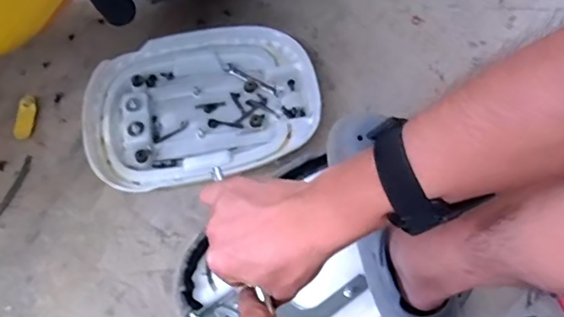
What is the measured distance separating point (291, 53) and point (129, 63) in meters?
0.264

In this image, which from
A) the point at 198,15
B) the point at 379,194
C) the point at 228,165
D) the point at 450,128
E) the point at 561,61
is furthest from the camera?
the point at 198,15

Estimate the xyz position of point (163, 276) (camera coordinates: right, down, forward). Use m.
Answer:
(-0.165, 0.165, 0.754)

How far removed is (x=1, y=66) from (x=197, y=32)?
1.095 ft

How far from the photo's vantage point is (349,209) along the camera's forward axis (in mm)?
334

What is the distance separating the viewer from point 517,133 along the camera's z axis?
266mm

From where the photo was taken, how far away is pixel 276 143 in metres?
0.812

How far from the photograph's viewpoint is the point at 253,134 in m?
0.832

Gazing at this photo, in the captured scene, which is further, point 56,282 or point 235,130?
point 235,130

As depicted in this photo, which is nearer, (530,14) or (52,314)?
(52,314)

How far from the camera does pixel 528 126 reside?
0.862 ft

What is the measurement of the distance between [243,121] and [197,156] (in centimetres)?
9.5

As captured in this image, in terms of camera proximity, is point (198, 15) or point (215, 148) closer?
point (215, 148)

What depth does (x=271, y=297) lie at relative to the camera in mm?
393

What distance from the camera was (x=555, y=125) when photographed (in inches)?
10.06

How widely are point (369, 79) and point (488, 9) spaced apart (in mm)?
263

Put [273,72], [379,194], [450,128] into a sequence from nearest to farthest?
[450,128] → [379,194] → [273,72]

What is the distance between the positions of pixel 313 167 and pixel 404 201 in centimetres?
41.0

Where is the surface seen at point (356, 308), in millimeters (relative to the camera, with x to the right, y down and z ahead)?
(91, 183, 656)

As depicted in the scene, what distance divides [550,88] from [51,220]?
0.719 m

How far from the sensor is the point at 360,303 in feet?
2.156

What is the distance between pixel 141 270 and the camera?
759 mm

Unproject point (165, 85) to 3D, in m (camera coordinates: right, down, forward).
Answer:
(-0.191, -0.119, 0.885)
